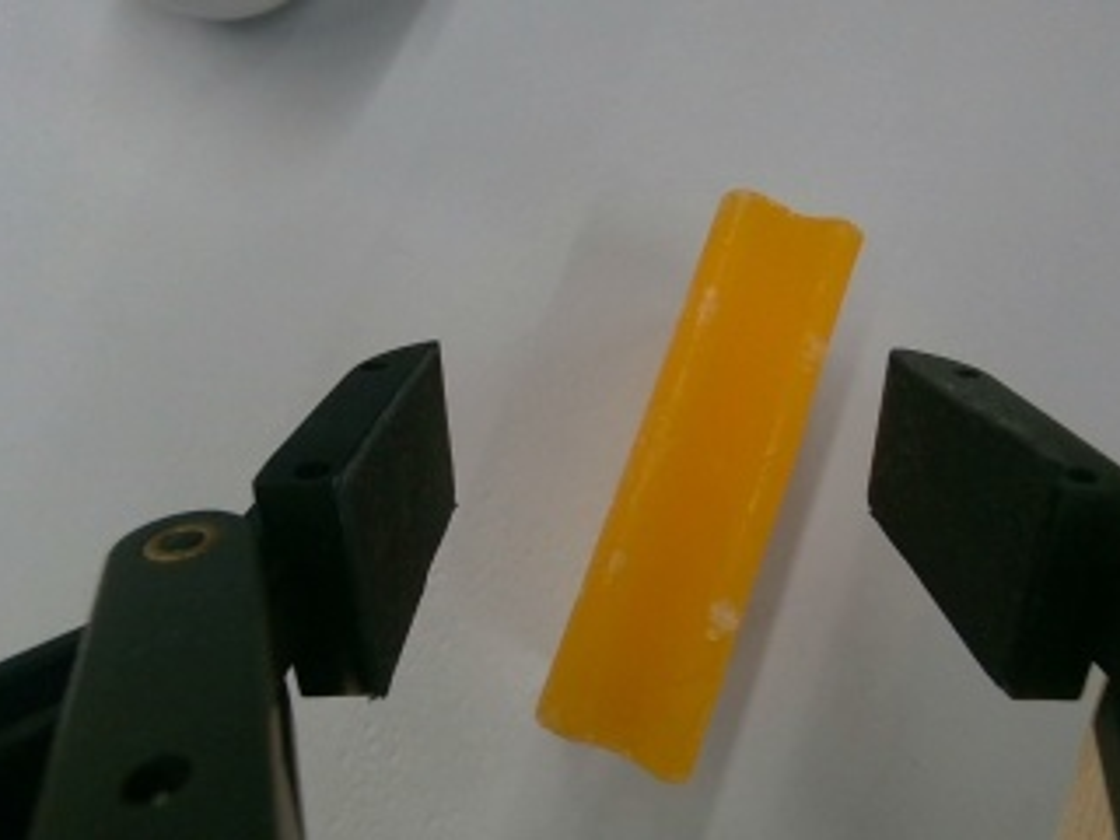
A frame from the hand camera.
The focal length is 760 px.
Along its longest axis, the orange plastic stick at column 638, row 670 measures 10.1 cm.
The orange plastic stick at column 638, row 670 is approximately 2.6 cm in width.
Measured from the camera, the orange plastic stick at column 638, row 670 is 12.5 cm away.
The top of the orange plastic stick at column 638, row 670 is 6.3 cm above the table.
